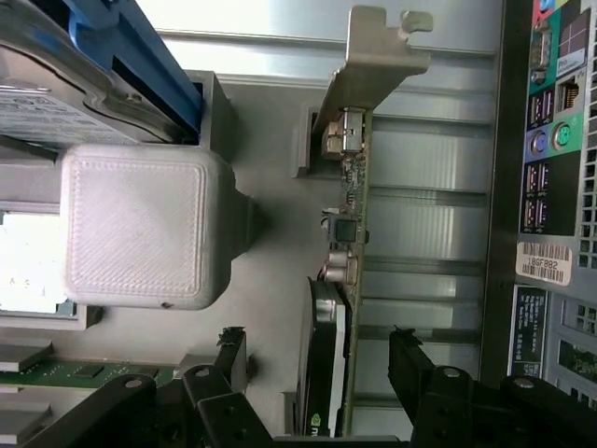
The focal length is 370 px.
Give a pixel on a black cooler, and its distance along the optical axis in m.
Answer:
[322, 372], 0.129 m

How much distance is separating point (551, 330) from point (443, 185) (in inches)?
3.76

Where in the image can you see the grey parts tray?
[270, 280]

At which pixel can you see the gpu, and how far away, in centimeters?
(341, 234), 13.0 centimeters

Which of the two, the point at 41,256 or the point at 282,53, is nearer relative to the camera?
the point at 41,256

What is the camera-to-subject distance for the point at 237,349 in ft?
0.42

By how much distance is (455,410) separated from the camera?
0.272 feet

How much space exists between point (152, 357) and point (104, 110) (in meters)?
0.14

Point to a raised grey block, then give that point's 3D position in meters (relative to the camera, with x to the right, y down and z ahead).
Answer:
[140, 225], at (-0.026, -0.001, 0.062)

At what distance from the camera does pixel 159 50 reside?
0.11 metres

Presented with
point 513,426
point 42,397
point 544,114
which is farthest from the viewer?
point 42,397

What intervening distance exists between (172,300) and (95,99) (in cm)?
7.4

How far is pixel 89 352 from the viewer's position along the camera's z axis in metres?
0.20

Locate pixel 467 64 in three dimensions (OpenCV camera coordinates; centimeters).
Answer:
(9.6, -9.2, 20.5)

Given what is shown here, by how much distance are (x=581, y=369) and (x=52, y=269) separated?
0.26 m

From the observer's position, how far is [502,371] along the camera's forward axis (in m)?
0.20

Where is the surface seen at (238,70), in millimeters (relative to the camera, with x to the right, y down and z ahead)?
(-33, -89, 206)

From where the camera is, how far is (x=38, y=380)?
0.18 m

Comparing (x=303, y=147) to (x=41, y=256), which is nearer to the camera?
(x=303, y=147)

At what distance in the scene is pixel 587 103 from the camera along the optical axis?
15.3 centimetres

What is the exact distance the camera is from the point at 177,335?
0.20 meters
